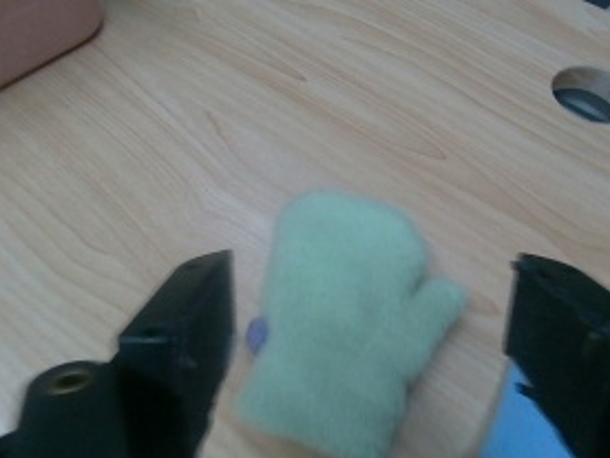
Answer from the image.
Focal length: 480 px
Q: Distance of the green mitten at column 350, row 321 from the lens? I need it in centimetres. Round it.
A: 20
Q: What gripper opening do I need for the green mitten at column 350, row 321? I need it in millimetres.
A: 74
